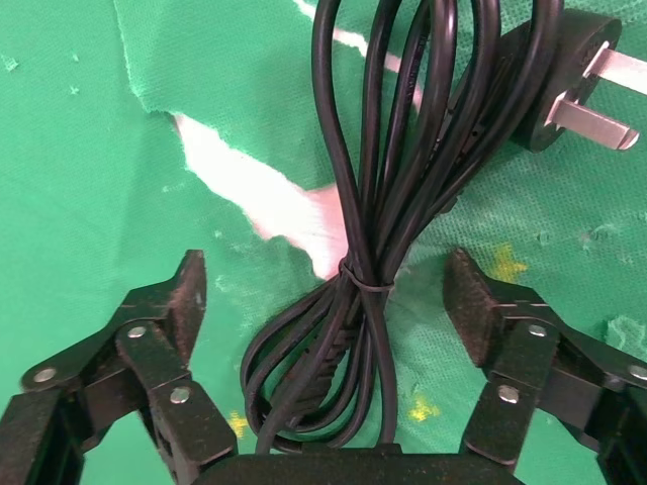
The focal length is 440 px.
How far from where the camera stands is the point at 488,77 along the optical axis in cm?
11.2

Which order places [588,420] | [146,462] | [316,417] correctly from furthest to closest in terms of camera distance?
[146,462]
[316,417]
[588,420]

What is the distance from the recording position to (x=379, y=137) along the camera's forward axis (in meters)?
0.14

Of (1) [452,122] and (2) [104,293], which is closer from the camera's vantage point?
(1) [452,122]

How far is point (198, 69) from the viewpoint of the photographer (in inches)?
6.47

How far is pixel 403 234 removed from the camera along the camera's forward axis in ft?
0.44

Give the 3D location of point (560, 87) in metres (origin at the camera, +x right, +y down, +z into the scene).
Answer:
(0.059, -0.039, 0.113)

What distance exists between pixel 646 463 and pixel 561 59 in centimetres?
9.0

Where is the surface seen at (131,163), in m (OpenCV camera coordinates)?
(-0.082, -0.034, 0.184)

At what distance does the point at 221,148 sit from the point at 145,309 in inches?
3.05

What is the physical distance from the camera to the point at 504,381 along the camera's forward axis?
0.09 meters

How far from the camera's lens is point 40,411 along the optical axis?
0.271 ft

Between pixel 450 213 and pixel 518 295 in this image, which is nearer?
pixel 518 295

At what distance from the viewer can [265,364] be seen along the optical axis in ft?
0.59

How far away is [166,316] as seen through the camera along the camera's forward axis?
0.385ft

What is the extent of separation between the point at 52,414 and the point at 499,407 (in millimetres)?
87

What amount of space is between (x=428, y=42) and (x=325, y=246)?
0.262 feet

